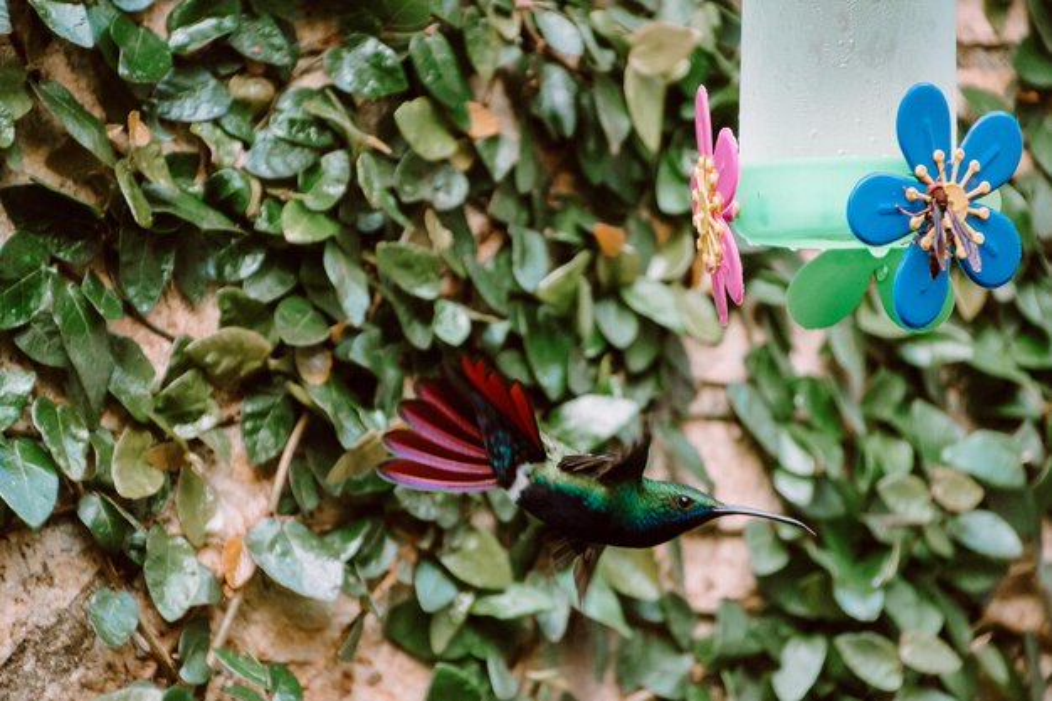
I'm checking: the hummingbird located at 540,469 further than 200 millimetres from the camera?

yes

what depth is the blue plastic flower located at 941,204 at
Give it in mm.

approx. 516 millimetres

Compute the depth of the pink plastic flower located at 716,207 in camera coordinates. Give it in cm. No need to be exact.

approx. 55 centimetres

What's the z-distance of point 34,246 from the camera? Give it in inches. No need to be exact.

approx. 29 inches

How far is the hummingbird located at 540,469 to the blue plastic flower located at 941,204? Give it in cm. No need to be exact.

approx. 12 centimetres

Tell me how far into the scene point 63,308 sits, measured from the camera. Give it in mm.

approx. 737 millimetres

